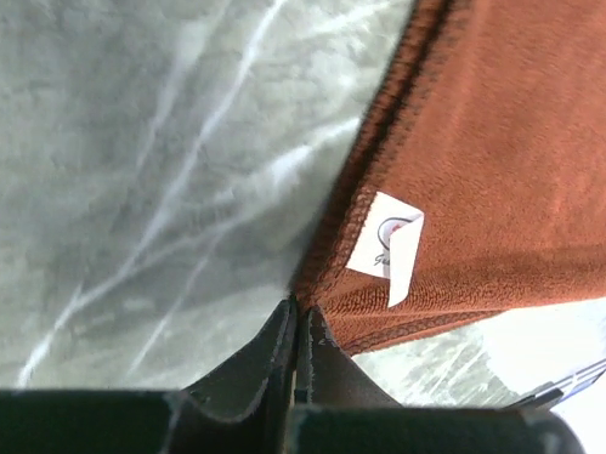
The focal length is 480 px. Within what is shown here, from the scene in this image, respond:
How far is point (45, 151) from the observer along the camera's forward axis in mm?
98

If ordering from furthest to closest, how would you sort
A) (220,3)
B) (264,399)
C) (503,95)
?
(503,95) → (220,3) → (264,399)

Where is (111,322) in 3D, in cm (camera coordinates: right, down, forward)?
(-5.4, 2.7, 13.4)

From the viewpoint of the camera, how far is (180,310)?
0.477 ft

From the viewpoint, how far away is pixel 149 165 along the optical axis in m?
0.111

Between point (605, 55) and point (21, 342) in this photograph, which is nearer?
point (21, 342)

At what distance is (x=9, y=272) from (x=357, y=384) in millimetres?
83

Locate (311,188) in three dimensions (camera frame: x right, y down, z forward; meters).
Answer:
(0.003, -0.011, 0.143)

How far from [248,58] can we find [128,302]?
0.241 ft

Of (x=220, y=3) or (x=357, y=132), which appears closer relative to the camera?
(x=220, y=3)

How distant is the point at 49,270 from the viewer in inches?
4.50

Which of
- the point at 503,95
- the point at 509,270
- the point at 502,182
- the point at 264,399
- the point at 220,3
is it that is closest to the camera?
the point at 264,399

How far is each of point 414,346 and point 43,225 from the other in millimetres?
205

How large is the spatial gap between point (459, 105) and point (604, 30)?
0.063 m

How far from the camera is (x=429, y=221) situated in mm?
162

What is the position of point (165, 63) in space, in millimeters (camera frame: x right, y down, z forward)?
(-28, -33, 100)

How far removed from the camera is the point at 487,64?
14.0cm

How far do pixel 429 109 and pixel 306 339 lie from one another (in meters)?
0.075

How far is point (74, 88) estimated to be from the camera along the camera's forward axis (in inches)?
3.69

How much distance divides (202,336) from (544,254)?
0.167 meters

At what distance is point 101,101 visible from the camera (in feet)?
0.320

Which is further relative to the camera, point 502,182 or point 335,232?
point 502,182

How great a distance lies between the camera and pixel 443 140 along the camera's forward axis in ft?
0.481
